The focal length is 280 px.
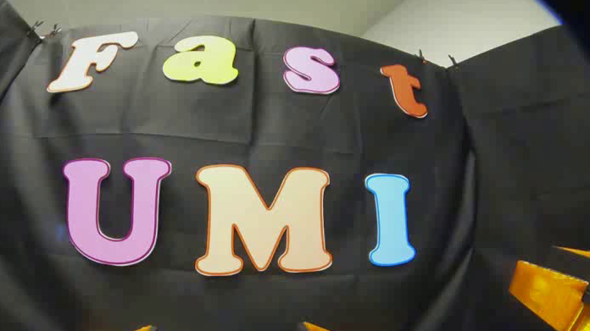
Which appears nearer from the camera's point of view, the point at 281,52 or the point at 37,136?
the point at 37,136

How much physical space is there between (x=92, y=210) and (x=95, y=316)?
0.322m

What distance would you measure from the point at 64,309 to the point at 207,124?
0.715 meters

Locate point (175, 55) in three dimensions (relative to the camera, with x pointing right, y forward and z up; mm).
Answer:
(-382, 814, 458)

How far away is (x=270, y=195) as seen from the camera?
2.178 feet

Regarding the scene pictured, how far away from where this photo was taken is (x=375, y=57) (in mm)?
1034

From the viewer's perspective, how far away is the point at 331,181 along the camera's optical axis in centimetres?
72.9

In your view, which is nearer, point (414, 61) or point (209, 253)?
point (209, 253)

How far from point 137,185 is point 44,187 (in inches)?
12.00

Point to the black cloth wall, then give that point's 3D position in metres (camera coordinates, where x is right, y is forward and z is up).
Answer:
(231, 300), at (-0.136, 0.543, -0.356)

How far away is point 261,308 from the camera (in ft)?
1.823

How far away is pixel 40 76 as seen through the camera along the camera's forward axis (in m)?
0.644

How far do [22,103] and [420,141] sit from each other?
1400 mm

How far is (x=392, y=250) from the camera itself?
2.251 ft

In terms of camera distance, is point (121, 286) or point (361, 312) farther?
point (361, 312)

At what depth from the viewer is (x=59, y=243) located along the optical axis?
18.32 inches

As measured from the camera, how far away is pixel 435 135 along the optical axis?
900 millimetres

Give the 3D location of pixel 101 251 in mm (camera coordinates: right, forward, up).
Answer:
(-456, 492, -219)
